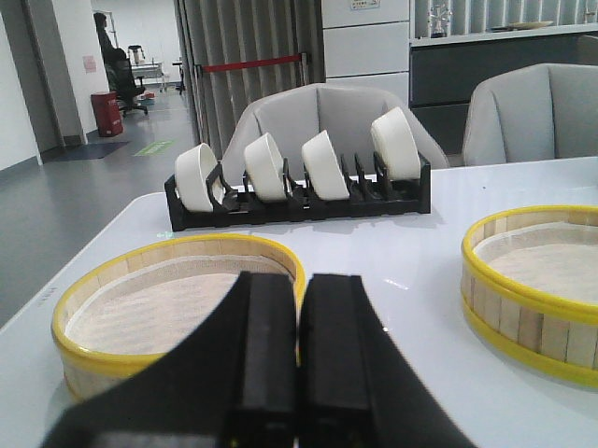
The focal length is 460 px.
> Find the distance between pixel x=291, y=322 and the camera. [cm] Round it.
9 cm
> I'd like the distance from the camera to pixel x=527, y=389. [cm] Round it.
35 cm
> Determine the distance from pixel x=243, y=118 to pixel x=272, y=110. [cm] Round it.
7 cm
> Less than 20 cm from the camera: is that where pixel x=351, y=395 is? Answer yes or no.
Yes
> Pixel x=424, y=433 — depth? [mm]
66 mm
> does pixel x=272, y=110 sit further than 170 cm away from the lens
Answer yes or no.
No
